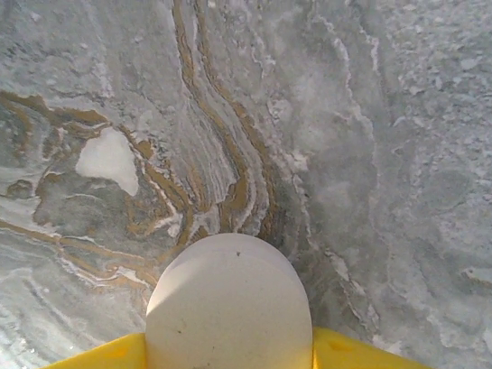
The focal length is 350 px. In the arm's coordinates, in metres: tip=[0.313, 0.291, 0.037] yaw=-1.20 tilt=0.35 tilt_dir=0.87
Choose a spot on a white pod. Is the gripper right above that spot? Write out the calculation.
White pod: at (228, 327)
Spot straight below the gripper: (227, 350)
Gap right in the image: about 0.002 m
Gap up in the image: about 0.012 m
Image right, in the arm's axes = (cos(yaw), sin(yaw)) = (cos(-1.20), sin(-1.20)) = (0.362, -0.932)
Image up, in the arm's axes = (-sin(yaw), cos(yaw)) = (0.932, 0.362)
Move = gap right * image right + gap up * image up = 0.002 * (0.362, -0.932) + 0.012 * (0.932, 0.362) = (0.012, 0.002) m
New position = tip + move = (0.313, 0.291) + (0.012, 0.002) = (0.325, 0.293) m
Length of the move = sqrt(0.012^2 + 0.002^2) = 0.012 m
Lined up (within 0.02 m)? 0.012 < 0.02, so yes
